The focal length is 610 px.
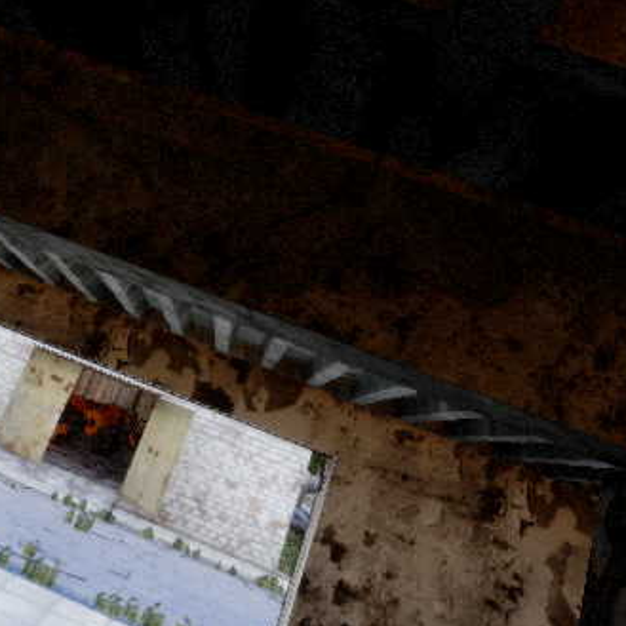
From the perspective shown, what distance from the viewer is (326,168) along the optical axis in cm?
139

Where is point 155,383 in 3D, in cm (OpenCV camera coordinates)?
(-179, 76, 679)

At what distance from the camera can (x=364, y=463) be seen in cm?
700

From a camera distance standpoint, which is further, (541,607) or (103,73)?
(541,607)

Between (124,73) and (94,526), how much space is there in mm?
19896

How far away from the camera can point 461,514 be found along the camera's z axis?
7.06 metres

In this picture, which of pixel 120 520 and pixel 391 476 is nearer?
pixel 391 476

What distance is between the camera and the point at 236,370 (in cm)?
696

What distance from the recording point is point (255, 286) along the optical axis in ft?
4.79

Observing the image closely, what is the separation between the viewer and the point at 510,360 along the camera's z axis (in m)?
1.50

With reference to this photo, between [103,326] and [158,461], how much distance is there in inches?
693

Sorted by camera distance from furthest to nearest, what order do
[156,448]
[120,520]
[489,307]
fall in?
1. [156,448]
2. [120,520]
3. [489,307]

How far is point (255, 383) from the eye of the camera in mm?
6969

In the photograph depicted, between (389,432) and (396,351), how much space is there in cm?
575

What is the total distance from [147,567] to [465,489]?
12.4 m

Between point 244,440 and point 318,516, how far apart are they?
61.6 ft

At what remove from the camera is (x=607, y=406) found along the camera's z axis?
1.52 metres

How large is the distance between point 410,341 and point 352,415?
5679mm

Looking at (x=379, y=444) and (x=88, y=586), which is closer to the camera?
(x=379, y=444)

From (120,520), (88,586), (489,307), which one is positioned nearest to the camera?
(489,307)

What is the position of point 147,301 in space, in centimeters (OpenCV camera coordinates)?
(-181, -14, 647)

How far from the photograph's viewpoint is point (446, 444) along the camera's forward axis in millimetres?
7175

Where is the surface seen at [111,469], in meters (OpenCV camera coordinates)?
(-10.27, 7.70, 30.83)
